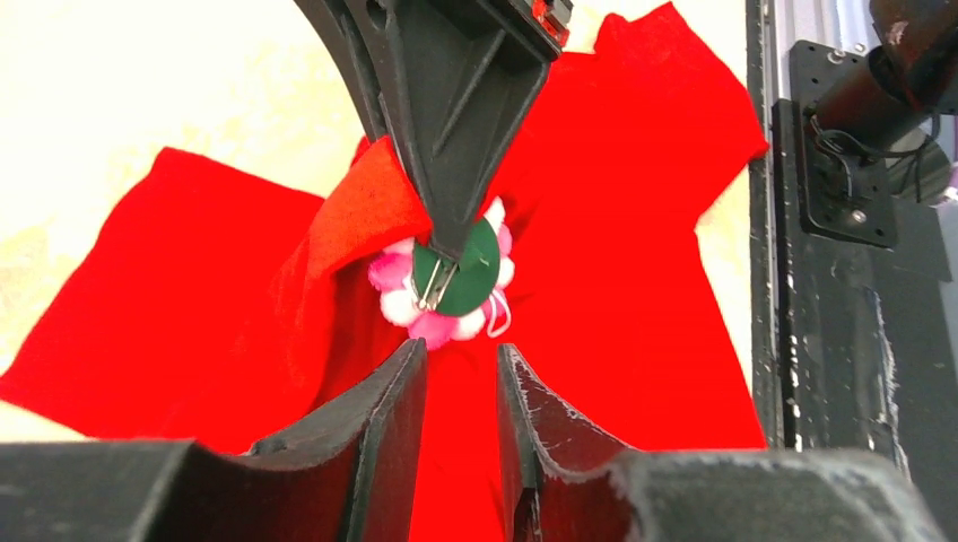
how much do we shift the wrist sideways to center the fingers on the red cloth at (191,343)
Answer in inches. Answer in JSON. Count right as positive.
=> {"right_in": -5.8}
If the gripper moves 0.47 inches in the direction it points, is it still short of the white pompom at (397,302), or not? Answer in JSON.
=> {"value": true}
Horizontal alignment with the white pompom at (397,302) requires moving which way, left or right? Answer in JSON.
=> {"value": "left"}
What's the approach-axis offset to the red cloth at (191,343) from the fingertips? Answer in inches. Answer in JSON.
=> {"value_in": 2.5}
